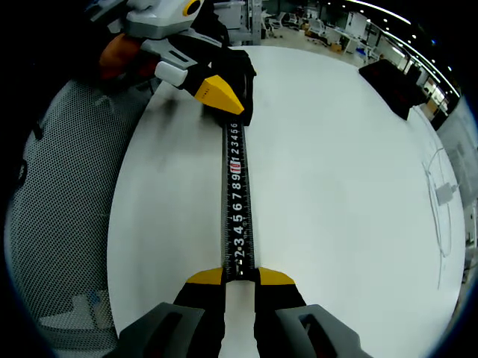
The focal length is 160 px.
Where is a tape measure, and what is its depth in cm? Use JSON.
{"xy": [240, 262], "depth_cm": 10.7}
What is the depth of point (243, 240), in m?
0.115
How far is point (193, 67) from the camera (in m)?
0.116
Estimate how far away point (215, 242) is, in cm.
13.3
